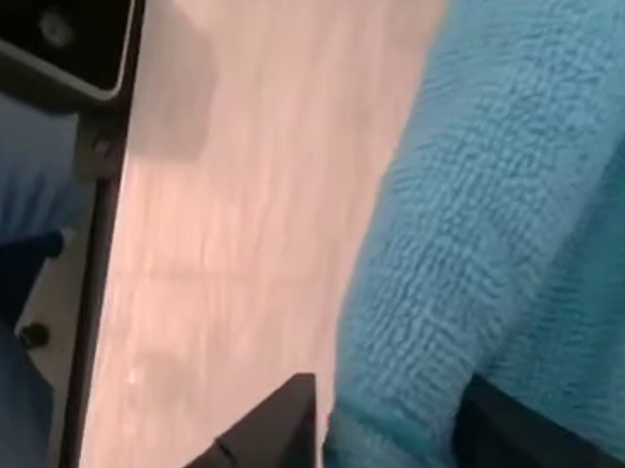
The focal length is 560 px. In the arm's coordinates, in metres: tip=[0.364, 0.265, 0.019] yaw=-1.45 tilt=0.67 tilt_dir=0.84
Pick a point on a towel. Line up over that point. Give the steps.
Towel: pixel (622, 260)
Where the gripper would land: (387, 393)
Gap right in the picture ~ 0.042 m
Gap up in the picture ~ 0.024 m
Picture right, in the arm's axes = (cos(yaw), sin(yaw)) = (cos(-1.45), sin(-1.45)) = (0.121, -0.993)
Picture up, in the arm's axes = (-sin(yaw), cos(yaw)) = (0.993, 0.121)
Move = gap right * picture right + gap up * picture up = 0.042 * (0.121, -0.993) + 0.024 * (0.993, 0.121) = (0.029, -0.039) m
Target = tip + move = (0.364, 0.265) + (0.029, -0.039) = (0.393, 0.226) m
Distance to move = sqrt(0.029**2 + (-0.039)**2) = 0.049 m
Lined up before moving (within 0.02 m)? 0.049 >= 0.02, so no
